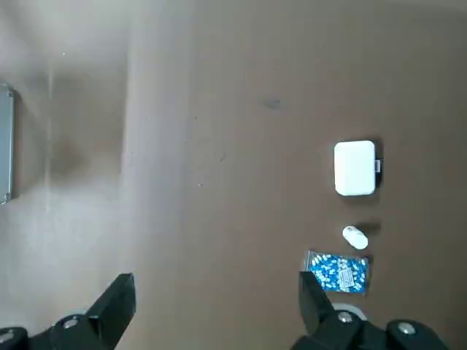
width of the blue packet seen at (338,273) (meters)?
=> About 0.081 meters.
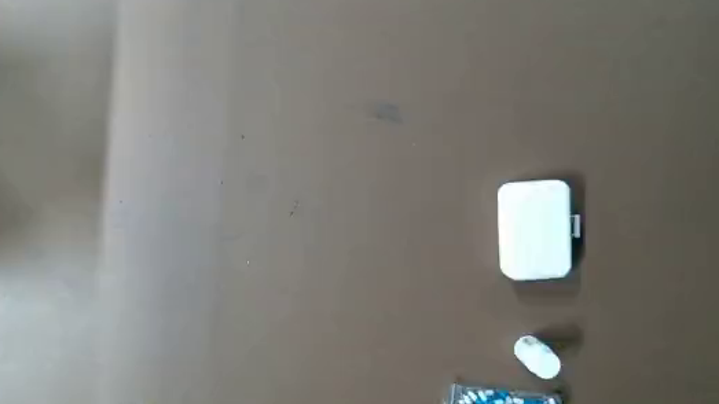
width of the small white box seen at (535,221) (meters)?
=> About 0.076 meters.
